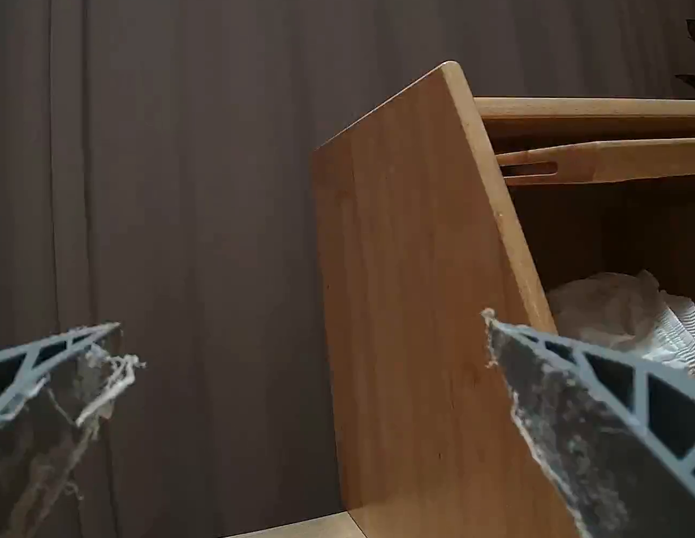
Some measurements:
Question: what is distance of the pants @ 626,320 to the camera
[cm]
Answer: The depth is 40 cm.

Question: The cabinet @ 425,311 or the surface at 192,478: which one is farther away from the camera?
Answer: The surface at 192,478, it's more distant.

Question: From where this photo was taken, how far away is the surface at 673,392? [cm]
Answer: The surface at 673,392 sits about 8 cm away.

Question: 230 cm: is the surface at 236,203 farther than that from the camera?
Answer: nope

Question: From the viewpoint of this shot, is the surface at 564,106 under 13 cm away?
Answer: nope

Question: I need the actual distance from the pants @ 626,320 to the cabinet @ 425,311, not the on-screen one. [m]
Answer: The distance is about 0.17 m.

